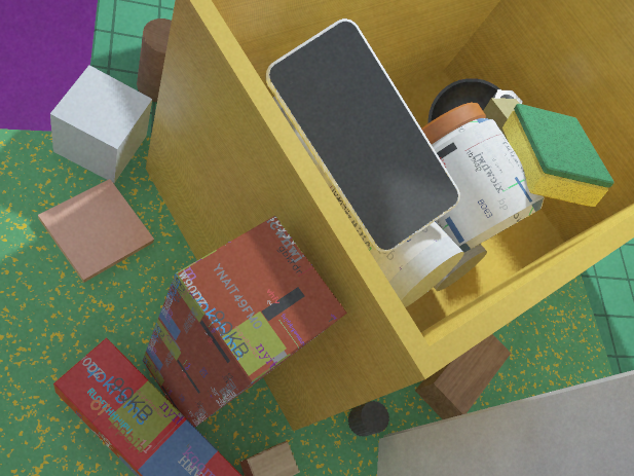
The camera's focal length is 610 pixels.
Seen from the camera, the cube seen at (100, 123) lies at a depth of 47.9 centimeters.
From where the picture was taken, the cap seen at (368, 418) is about 48.9 centimeters away.
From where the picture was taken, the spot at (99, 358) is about 42.8 centimeters away.
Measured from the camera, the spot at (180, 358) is 37.7 centimeters away.
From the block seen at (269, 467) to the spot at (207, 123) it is 25.2 centimeters.
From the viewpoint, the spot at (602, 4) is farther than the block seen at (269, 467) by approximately 8.8 centimeters.
